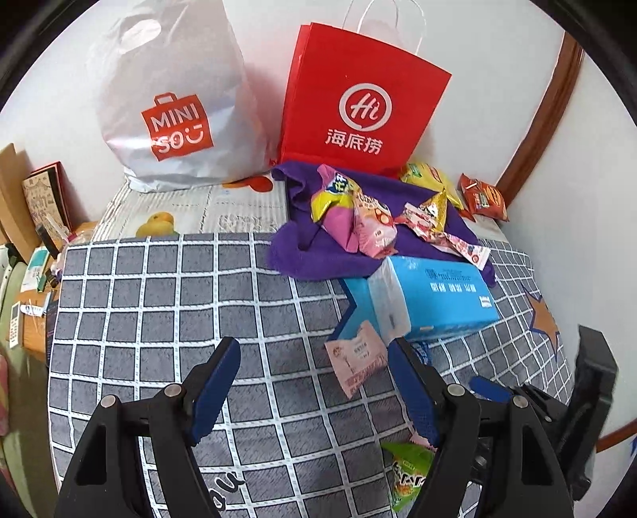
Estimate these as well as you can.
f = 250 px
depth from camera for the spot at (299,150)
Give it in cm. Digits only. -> 36.1
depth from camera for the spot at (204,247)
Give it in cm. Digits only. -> 25.9
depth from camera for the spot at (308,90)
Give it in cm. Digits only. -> 27.5
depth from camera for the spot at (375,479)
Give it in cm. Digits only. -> 15.8
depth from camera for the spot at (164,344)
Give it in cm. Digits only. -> 19.4
